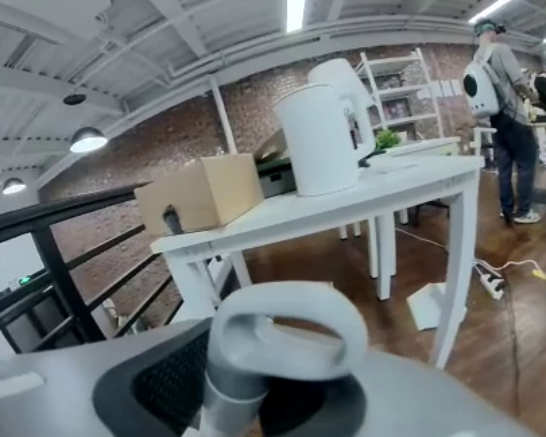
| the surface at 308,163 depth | 0.43 m. |
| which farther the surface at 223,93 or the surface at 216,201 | The surface at 223,93. |
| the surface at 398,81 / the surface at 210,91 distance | 3.18 m. |
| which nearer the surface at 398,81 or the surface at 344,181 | The surface at 344,181. |
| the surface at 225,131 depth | 3.06 m. |
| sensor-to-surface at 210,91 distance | 3.00 m. |
